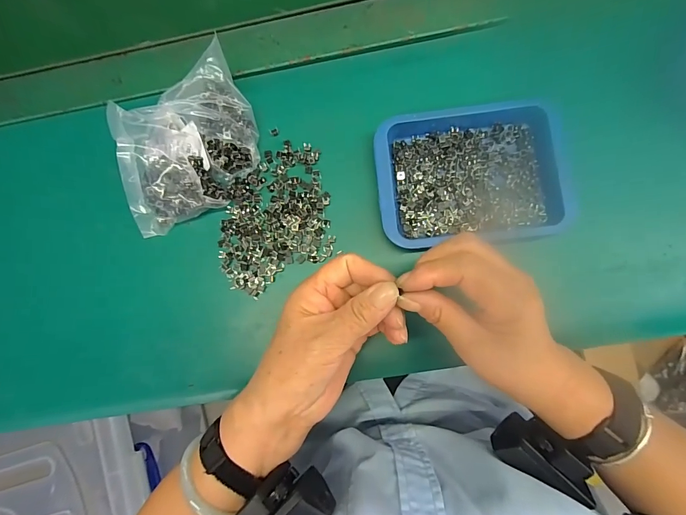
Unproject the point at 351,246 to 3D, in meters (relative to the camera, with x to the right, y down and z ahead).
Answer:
(0.008, -0.010, 0.336)

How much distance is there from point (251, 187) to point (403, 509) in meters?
0.280

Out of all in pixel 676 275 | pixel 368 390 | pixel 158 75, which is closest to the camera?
pixel 676 275

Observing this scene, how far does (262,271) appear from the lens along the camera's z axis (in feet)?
1.095

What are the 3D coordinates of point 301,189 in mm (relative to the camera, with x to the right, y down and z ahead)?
(-38, -64, 340)

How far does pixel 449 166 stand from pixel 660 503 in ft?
0.931

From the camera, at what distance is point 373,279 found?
0.781 feet

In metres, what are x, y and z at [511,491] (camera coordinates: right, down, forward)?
(0.112, 0.156, 0.244)

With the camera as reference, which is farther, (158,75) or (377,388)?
(377,388)

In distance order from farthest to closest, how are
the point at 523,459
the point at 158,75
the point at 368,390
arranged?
the point at 368,390 > the point at 158,75 > the point at 523,459

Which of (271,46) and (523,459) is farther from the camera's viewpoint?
(271,46)

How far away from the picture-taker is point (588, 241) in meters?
0.320

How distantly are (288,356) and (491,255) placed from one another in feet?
0.442

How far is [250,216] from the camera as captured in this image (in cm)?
34.0

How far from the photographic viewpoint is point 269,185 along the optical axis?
345 millimetres

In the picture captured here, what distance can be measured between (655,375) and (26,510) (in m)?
1.427

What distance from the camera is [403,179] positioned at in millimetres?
329

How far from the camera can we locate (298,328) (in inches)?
8.91

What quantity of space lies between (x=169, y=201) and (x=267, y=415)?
0.209 metres

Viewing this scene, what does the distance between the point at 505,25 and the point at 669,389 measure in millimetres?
1011

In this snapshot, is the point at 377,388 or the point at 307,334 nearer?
the point at 307,334

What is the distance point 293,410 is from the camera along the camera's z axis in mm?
227

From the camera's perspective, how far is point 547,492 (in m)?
0.240
